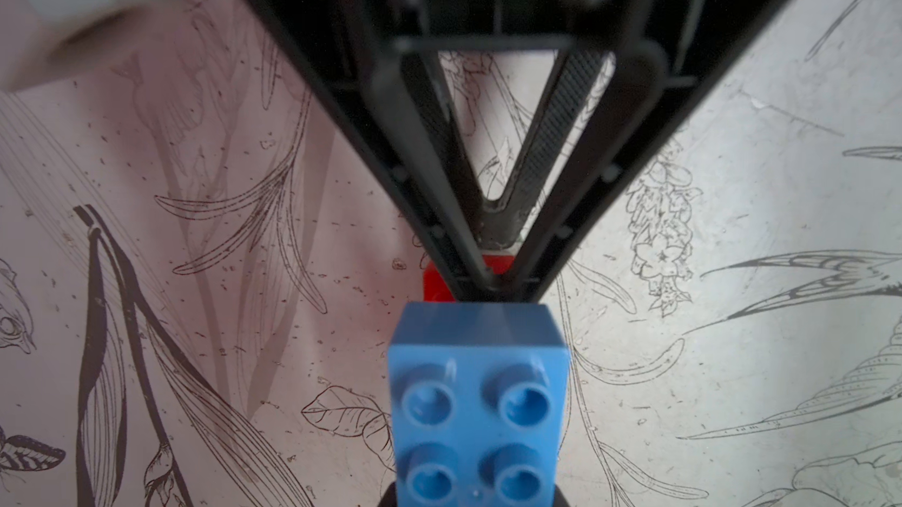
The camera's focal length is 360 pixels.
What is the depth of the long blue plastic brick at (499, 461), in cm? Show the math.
True span: about 2.9 cm
Endpoints: (396, 460), (556, 462)
Span in the image = sqrt((556 - 396)^2 + (462 - 460)^2) = 160 px
Distance from the camera = focal length * true span / span in the image = 360 * 2.9 / 160 = 6.5 cm
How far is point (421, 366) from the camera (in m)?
0.06
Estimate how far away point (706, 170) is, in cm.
14.2
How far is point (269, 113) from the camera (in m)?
0.14
